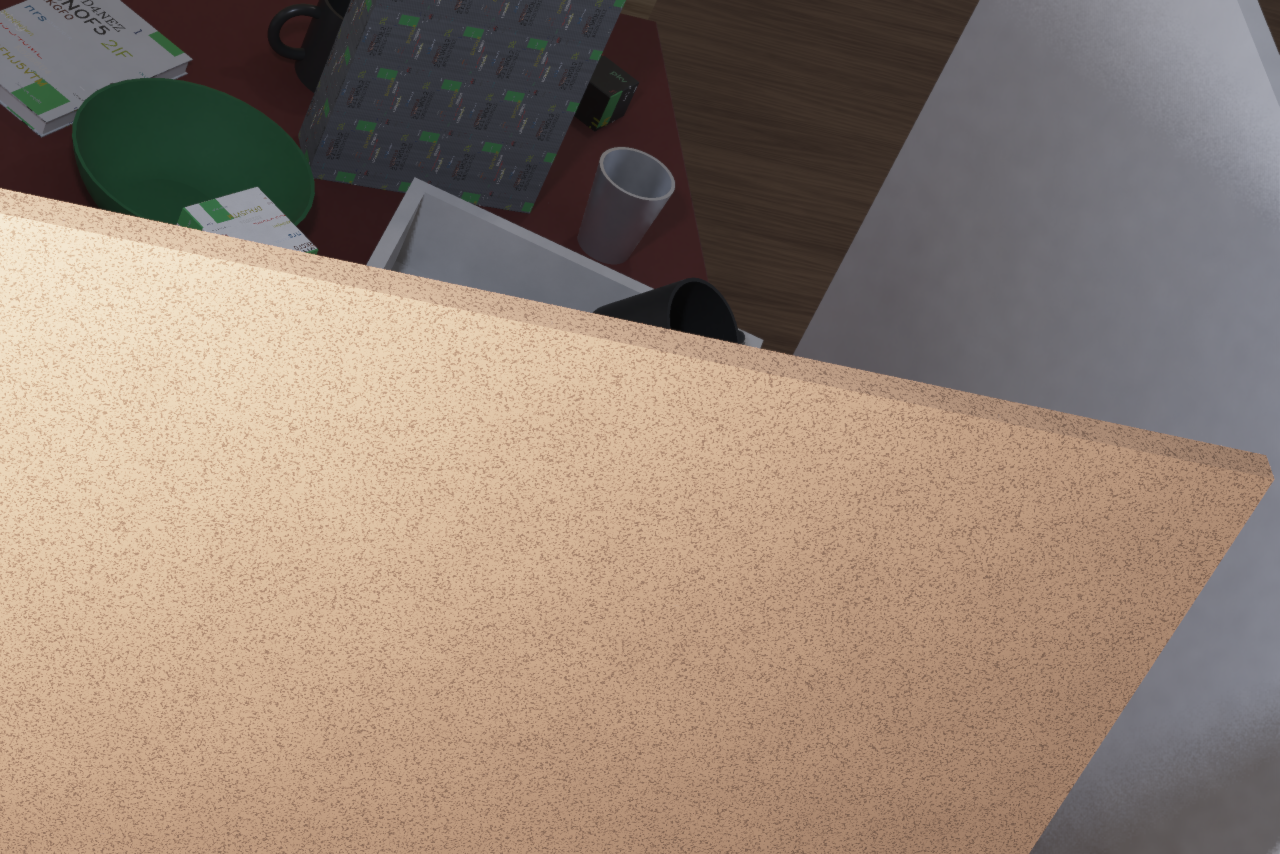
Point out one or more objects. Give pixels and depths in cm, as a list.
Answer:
- bowl [183,150]: 286.0 cm

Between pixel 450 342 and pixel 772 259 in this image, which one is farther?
pixel 772 259

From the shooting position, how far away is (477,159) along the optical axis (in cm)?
294.1

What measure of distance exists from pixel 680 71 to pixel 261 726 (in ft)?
8.913

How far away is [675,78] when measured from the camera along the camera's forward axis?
186.57 inches

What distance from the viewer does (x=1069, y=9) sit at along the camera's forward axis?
3.129m

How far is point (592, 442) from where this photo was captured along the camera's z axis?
78.92 inches

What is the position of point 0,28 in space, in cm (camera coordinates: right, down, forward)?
(-50.6, -31.5, 288.9)

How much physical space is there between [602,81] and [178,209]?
44.6 cm

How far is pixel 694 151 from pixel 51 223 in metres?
2.811

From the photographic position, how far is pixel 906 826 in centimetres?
225.9

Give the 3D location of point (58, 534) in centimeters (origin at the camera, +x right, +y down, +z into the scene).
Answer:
(-31.9, 5.9, 200.5)

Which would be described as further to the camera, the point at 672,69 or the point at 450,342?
the point at 672,69

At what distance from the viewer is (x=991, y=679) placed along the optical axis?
2.175m

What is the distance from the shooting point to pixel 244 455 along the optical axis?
1981 millimetres

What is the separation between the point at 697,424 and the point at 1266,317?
2.693 ft

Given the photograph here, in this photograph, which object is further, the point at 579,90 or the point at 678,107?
the point at 678,107

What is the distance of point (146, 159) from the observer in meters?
2.845
